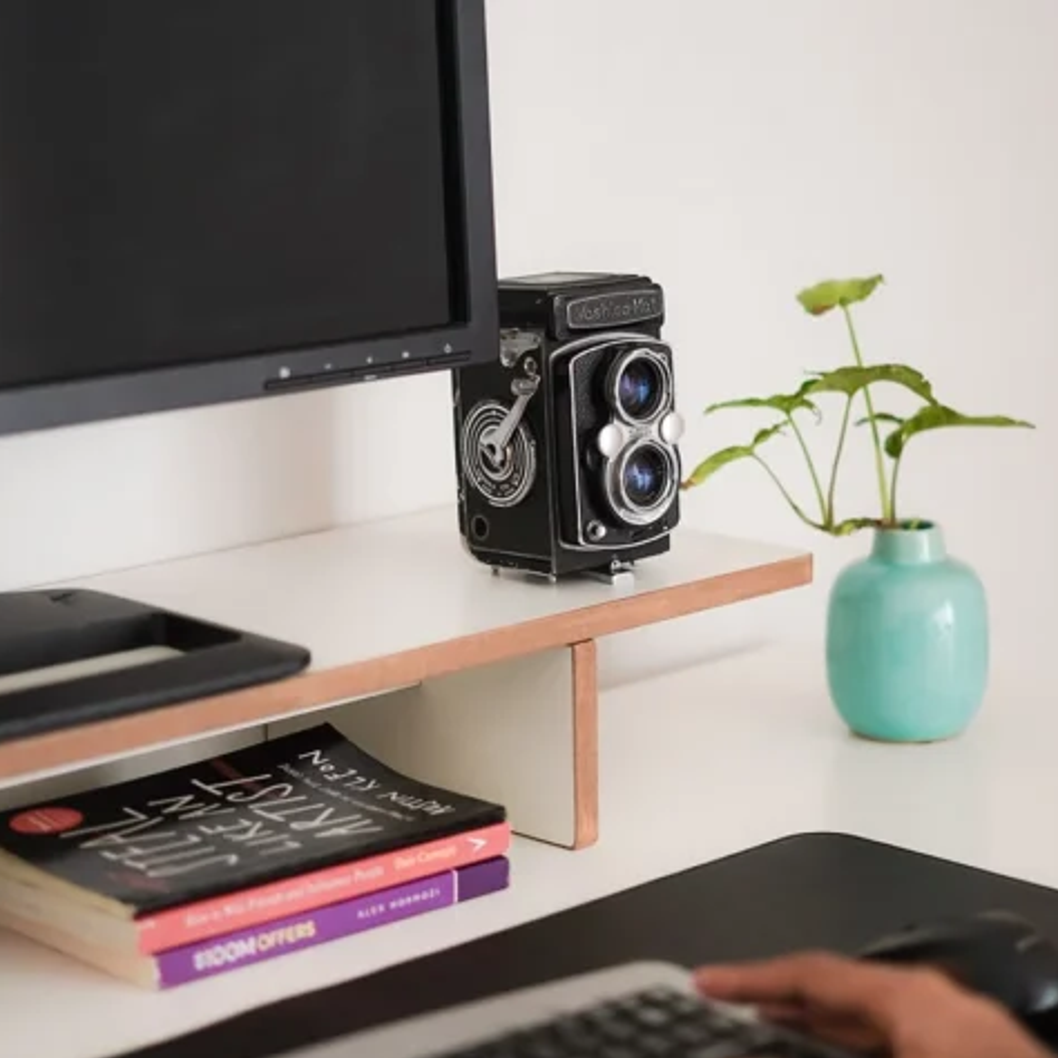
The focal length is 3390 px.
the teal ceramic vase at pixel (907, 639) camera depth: 180 centimetres
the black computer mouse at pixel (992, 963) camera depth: 137 centimetres
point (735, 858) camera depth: 160 centimetres
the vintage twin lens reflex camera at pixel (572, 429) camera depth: 167 centimetres
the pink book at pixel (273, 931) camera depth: 150 centimetres
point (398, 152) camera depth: 163 centimetres
